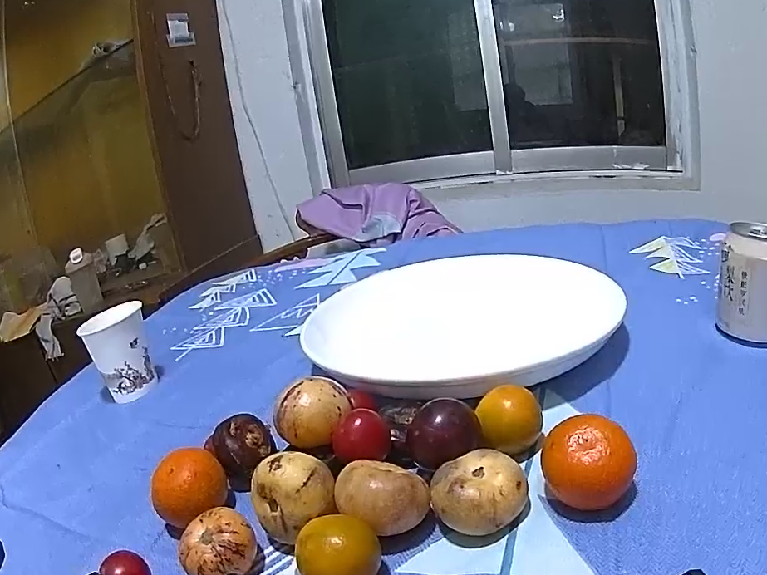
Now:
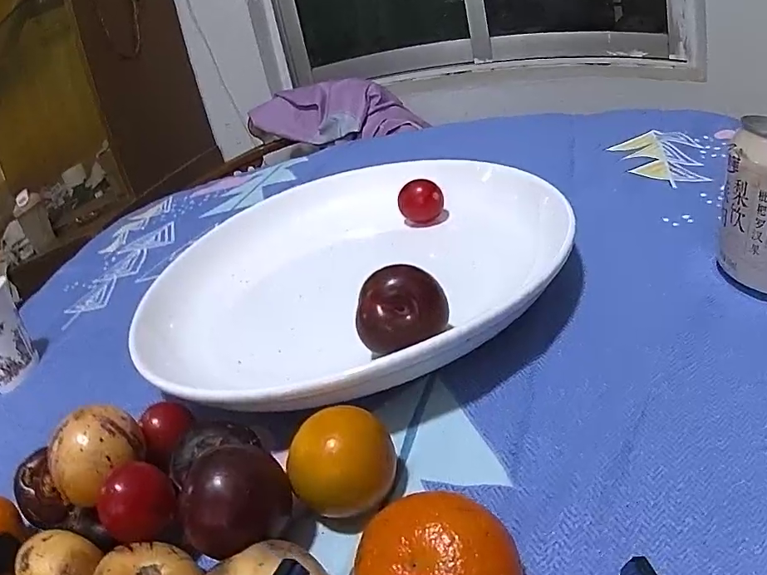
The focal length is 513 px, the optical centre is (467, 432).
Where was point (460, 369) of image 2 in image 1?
[562, 382]
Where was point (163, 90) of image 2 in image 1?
[215, 174]
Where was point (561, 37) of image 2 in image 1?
[573, 151]
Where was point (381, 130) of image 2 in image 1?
[421, 232]
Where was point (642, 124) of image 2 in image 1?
[654, 231]
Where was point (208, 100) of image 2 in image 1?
[253, 190]
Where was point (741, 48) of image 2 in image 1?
[730, 156]
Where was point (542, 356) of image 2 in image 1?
[612, 377]
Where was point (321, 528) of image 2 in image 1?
hidden
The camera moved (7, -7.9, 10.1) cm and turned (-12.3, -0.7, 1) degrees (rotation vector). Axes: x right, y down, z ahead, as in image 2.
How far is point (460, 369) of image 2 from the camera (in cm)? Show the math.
Same point in image 1: (562, 382)
Lens distortion: small
With the camera's turn undone = (562, 382) rotated by (12.3, 0.7, -1) degrees = (571, 265)
Shift in x = 571 − 460 = 111 px
Pixels from centre = 571 − 467 = 104 px
Depth = (focal length × move right − pixels from centre × move ahead) / shift = (513 × 7 − 104 × 10.1) / 111 = (3591 − 1050.4) / 111 = 2540.6 / 111 = 22.9 cm
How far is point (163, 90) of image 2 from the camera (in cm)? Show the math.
Same point in image 1: (215, 174)
Lens distortion: too large to triangulate
Estimated depth ≈ 96.1 cm
